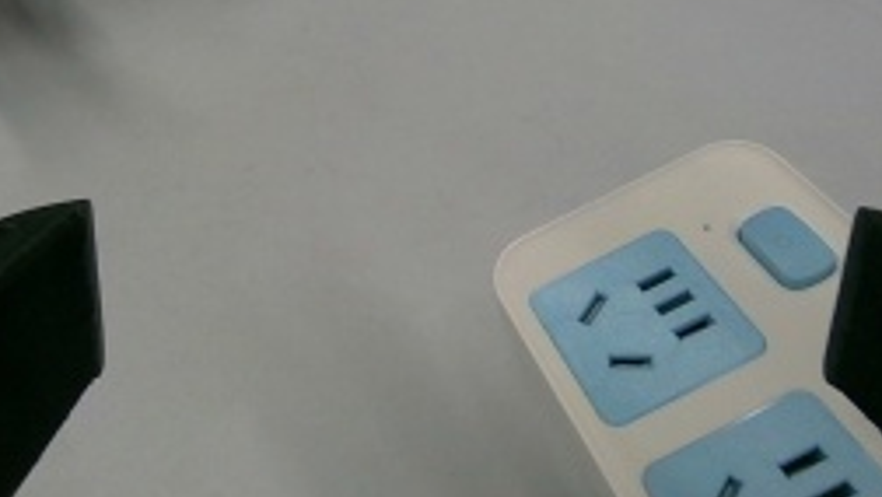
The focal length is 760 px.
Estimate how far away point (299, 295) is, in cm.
21.7
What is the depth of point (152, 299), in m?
0.233
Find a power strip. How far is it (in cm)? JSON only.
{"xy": [670, 288], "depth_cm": 15.3}
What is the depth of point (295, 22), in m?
0.305
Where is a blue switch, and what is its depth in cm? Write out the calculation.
Pixel: (778, 239)
Endpoints: (754, 215), (821, 282)
Apparent size = √((821 - 754)² + (282 - 215)²) = 95 px
Physical size ≈ 1.8 cm
Distance = focal length × physical size / apparent size = 760 × 1.8 / 95 = 14.4 cm
